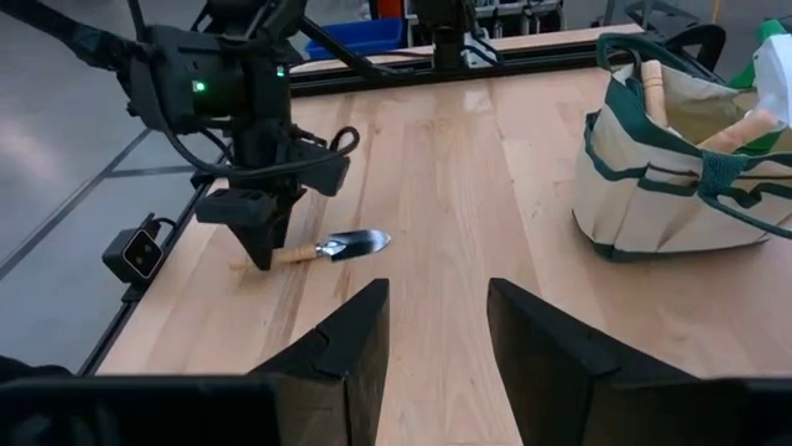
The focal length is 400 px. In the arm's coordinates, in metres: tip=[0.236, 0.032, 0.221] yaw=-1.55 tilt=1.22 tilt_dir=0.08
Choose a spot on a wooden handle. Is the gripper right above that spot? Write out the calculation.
Wooden handle: at (757, 124)
Going straight down, the gripper lands: below the picture
Offset right in the picture ≈ 0.235 m
Offset up in the picture ≈ 0.186 m
Picture right, in the arm's axes = (cos(yaw), sin(yaw)) = (cos(-1.55), sin(-1.55)) = (0.021, -1.000)
Picture up, in the arm's axes = (-sin(yaw), cos(yaw)) = (1.000, 0.021)
Move = offset right × picture right + offset up × picture up = 0.235 × (0.021, -1.000) + 0.186 × (1.000, 0.021) = (0.191, -0.231) m
New position = tip + move = (0.236, 0.032) + (0.191, -0.231) = (0.427, -0.199) m
Distance to move = √(0.191² + (-0.231)²) = 0.300 m
Lined up (within 0.02 m)? 0.300 ≥ 0.02, so no
